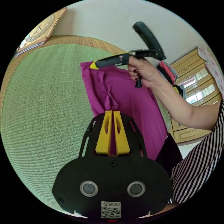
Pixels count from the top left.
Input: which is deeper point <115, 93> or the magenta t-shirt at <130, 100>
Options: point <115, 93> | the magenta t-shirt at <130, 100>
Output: the magenta t-shirt at <130, 100>
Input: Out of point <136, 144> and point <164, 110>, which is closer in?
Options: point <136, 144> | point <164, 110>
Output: point <136, 144>
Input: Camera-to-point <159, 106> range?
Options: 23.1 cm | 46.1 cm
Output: 46.1 cm
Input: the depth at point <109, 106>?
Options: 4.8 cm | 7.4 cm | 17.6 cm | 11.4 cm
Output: 17.6 cm
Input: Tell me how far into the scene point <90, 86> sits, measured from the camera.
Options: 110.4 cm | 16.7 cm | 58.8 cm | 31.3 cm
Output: 16.7 cm
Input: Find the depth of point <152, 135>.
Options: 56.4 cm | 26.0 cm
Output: 26.0 cm
